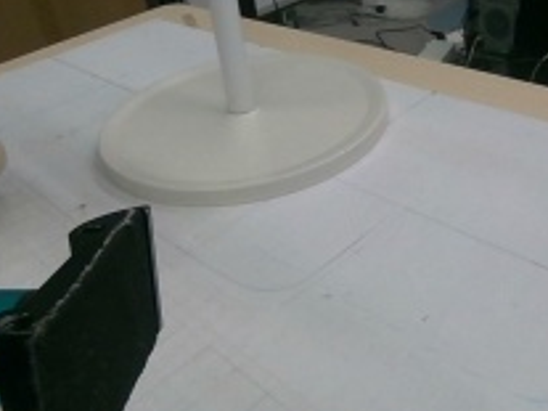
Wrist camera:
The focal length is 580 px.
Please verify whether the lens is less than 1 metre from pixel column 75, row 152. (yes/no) yes
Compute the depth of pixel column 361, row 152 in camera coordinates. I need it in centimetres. approx. 36.3 centimetres
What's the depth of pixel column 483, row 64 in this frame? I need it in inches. approx. 63.6 inches
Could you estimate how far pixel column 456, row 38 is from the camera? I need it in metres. approx. 1.903 metres
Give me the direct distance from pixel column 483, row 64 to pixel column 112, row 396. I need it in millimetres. approx. 1707 millimetres
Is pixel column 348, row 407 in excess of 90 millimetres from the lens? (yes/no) yes
